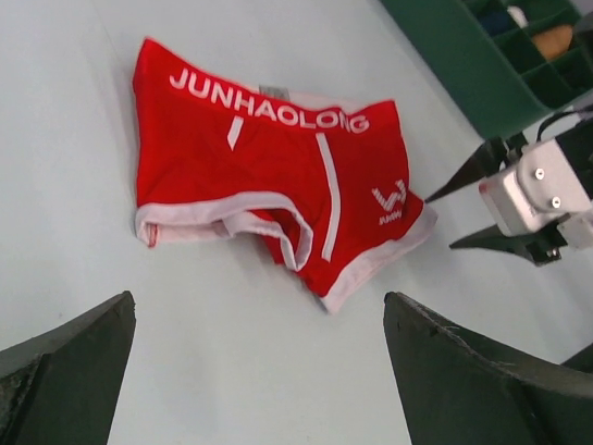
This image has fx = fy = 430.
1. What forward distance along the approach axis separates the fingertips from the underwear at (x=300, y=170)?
25.5 cm.
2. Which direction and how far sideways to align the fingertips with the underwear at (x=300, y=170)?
4.1 cm to the right.
